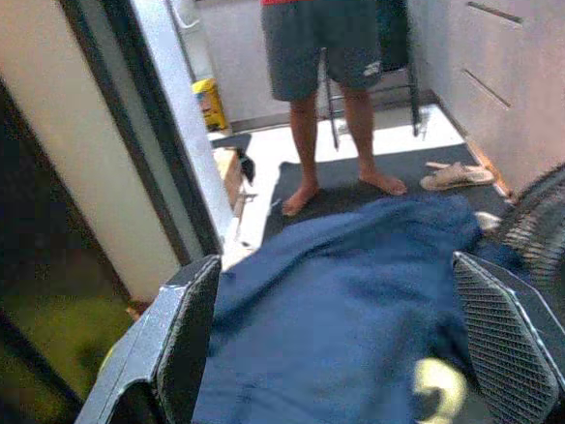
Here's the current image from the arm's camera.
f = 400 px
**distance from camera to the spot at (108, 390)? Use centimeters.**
6.5cm

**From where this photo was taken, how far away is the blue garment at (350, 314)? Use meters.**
0.221m

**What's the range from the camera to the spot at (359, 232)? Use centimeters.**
28.1cm

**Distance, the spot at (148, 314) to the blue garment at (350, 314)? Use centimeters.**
15.9cm

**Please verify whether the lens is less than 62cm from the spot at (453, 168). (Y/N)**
N

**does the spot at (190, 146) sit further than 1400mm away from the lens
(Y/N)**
N

